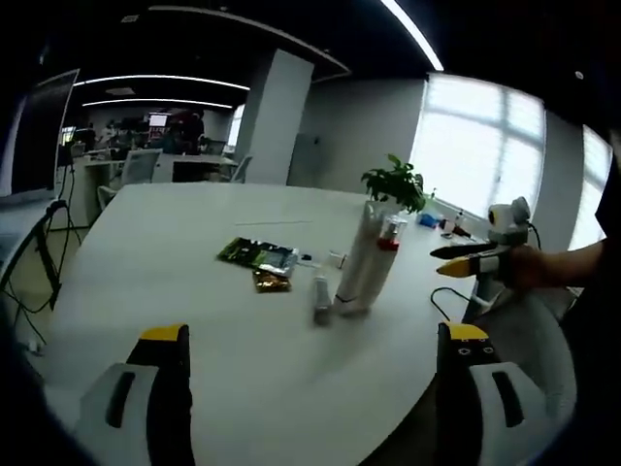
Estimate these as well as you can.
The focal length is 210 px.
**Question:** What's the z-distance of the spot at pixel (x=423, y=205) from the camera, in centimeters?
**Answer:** 110.5 cm.

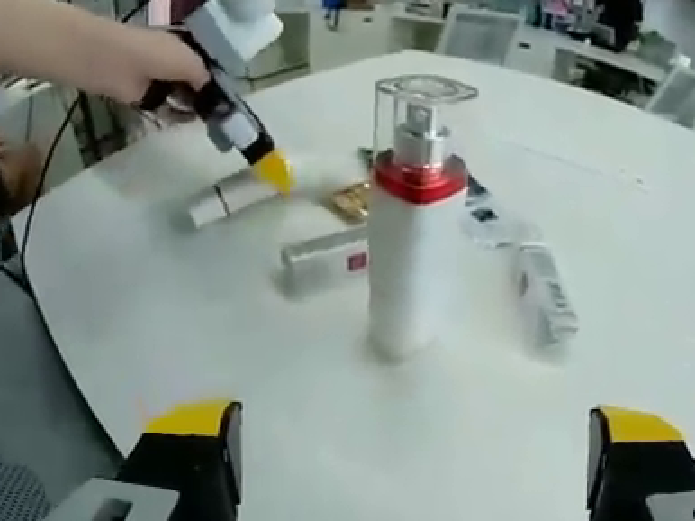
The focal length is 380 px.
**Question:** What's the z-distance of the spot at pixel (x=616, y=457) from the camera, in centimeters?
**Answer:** 6.4 cm.

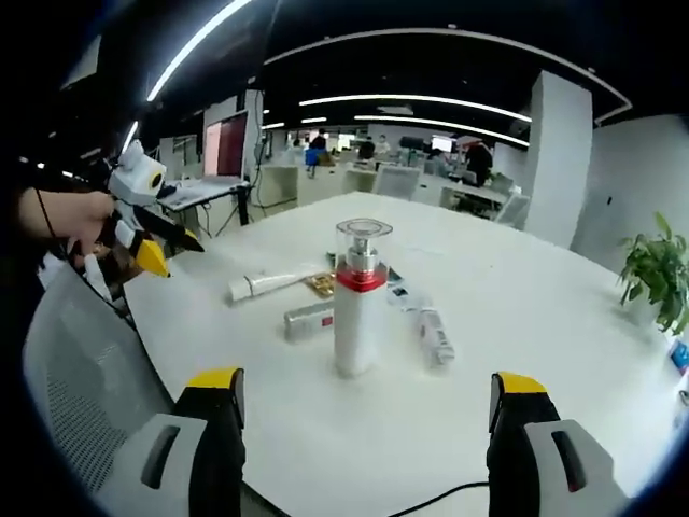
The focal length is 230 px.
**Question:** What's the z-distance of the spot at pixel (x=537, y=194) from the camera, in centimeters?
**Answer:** 194.8 cm.

